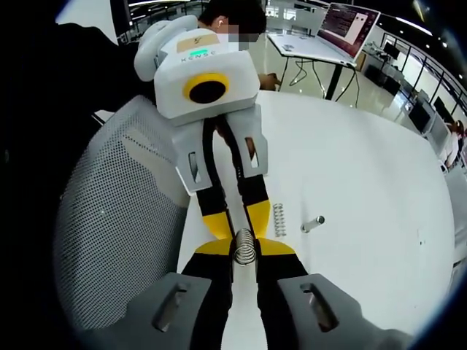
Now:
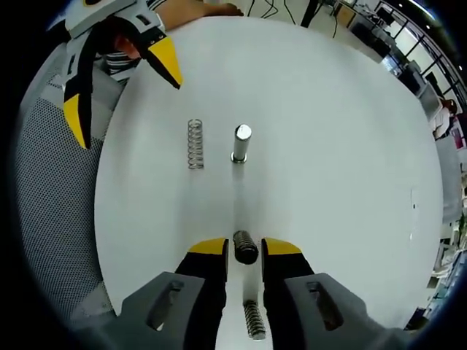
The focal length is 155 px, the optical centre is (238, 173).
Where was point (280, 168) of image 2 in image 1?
[328, 235]
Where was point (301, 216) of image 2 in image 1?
[339, 264]
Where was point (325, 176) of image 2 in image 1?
[353, 238]
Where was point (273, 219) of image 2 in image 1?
[324, 267]
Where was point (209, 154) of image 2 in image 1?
[287, 229]
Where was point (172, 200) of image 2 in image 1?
hidden
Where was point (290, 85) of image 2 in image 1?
[333, 173]
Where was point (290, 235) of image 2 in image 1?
[333, 276]
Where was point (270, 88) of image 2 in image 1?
[321, 177]
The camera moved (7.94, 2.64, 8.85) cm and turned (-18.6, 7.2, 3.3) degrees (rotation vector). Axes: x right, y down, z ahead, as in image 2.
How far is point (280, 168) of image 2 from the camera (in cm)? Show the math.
Match in image 1: (328, 235)
Lens distortion: too large to triangulate
Estimated depth ≈ 16.1 cm
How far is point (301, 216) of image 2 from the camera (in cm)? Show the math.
Match in image 1: (339, 264)
Lens distortion: too large to triangulate
Estimated depth ≈ 15.1 cm
